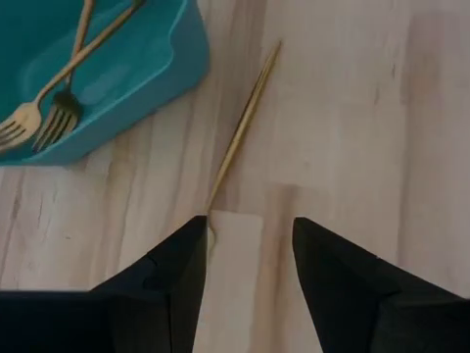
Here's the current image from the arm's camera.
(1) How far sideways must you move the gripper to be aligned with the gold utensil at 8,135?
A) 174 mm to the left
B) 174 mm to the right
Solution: A
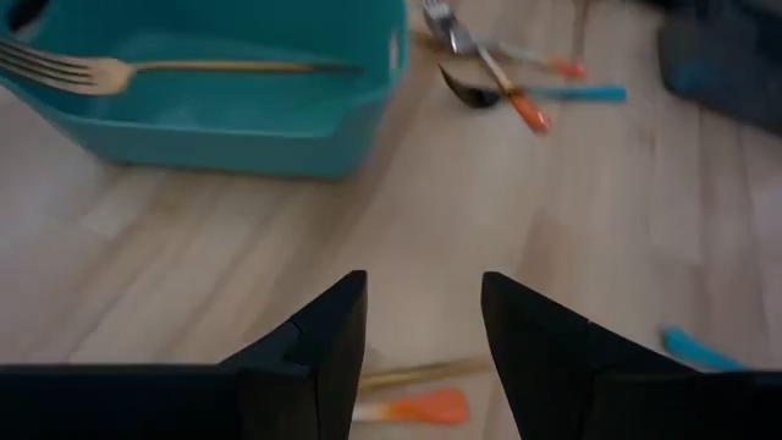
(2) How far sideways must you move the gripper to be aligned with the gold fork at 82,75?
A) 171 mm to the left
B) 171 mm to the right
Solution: A
